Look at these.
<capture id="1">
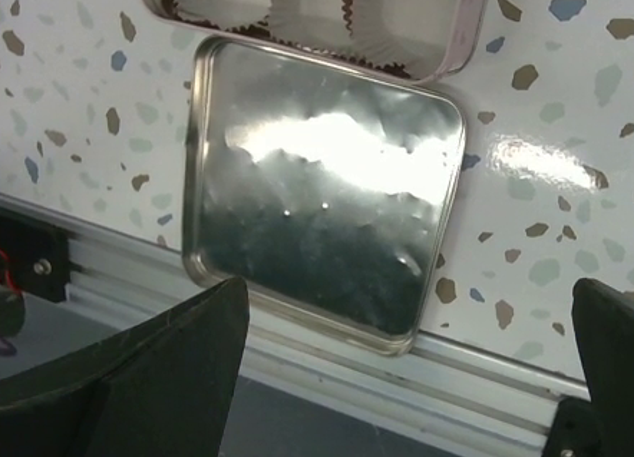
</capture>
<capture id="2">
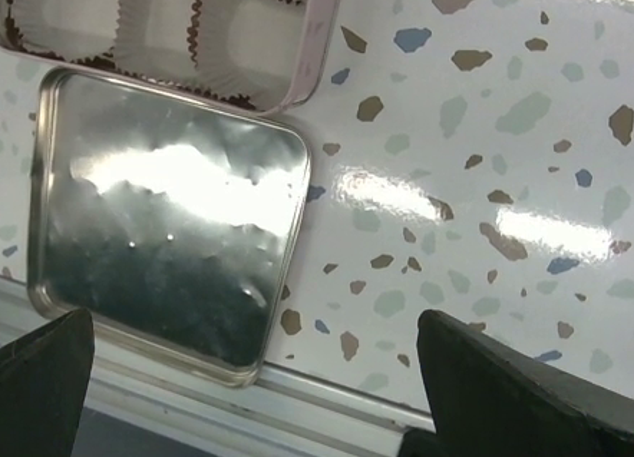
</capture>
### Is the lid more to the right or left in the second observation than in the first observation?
left

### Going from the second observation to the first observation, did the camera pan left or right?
left

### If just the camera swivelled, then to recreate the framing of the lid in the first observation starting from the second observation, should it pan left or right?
left

